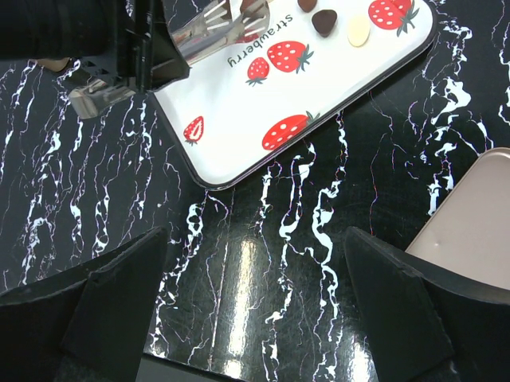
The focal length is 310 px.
Operator: What is the depth gap between the gripper fingertips and the tray at 225,119, along the approach direction only, in inches? Round it. Tell me briefly.
Robot: The axial distance from the jaws to the tray at 225,119 is 11 inches.
Operator: Can you see if the tray at 225,119 is left of the fingertips? Return a boolean.
Robot: True
